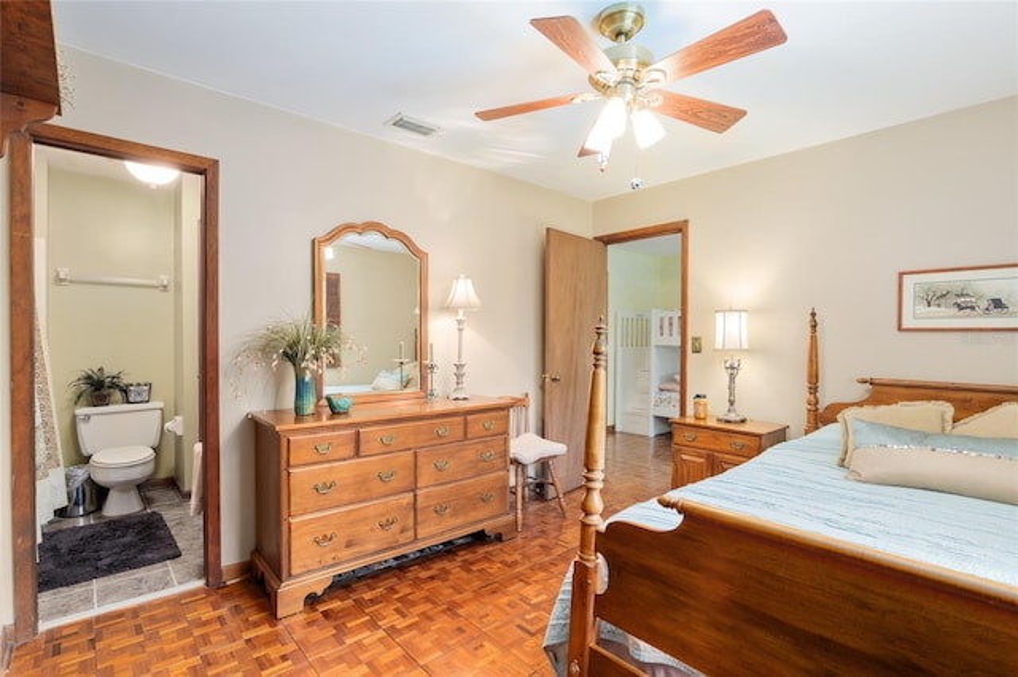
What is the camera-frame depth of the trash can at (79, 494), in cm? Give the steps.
Edges: (76, 465), (76, 518)
Physical size parallel to the image plane ≈ 37.3 cm
Size in pixels = 518 − 465 = 53 px
Focal length ≈ 480 px
Distance from the camera = focal length × physical size ÷ size in pixels = 480 × 37.3 ÷ 53 = 337.8 cm
